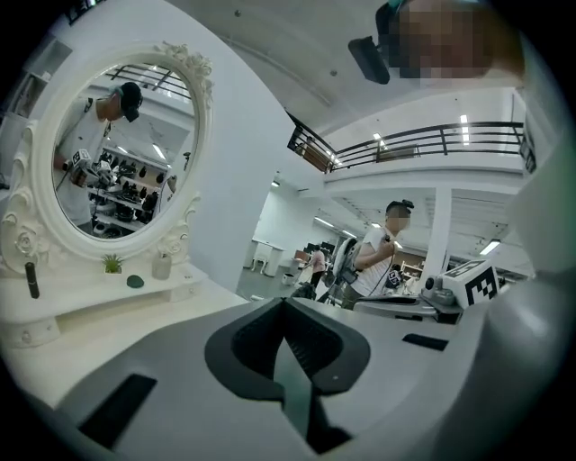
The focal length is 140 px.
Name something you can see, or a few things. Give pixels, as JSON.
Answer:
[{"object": "oval mirror", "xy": [121, 152]}]

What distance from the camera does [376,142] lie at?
2403 mm

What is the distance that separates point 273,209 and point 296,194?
92.7cm

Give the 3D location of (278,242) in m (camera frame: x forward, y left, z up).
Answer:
(3.971, 0.210, -0.347)

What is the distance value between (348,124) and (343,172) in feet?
6.71

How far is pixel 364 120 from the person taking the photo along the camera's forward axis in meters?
2.85

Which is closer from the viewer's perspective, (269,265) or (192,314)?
(192,314)

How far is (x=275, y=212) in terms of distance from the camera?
3.85 metres

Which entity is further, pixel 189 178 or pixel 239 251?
pixel 239 251

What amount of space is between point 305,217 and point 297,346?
434.7 cm

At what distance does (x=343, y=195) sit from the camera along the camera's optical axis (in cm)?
308.9

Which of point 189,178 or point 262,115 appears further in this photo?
point 262,115

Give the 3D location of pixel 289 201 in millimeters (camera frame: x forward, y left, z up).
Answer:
(4022, -111, 896)

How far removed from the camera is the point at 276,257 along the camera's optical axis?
10.626ft

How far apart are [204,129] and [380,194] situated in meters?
2.83

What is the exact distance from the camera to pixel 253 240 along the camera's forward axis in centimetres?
321.0

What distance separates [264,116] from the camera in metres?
0.80

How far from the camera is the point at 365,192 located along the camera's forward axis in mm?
2379
